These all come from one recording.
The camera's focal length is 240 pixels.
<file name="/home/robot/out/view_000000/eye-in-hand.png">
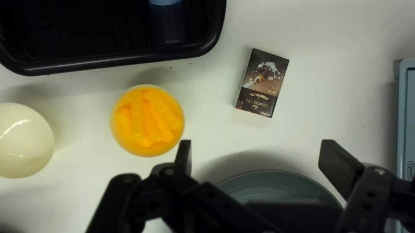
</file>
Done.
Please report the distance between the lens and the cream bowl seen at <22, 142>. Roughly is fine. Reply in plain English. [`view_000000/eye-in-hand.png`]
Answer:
27 centimetres from the camera.
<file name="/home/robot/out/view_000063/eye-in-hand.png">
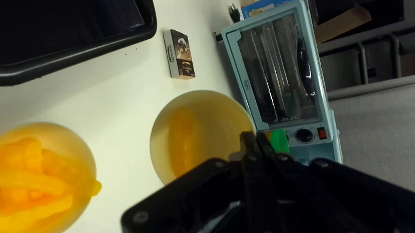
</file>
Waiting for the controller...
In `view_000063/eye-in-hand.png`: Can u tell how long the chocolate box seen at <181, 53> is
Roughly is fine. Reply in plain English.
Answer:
8 centimetres.
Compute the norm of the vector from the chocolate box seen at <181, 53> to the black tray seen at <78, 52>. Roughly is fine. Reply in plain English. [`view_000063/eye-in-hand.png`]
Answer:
About 19 centimetres apart.
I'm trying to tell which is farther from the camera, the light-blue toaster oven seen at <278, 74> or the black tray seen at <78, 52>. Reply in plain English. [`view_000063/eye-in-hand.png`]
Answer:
That's the light-blue toaster oven.
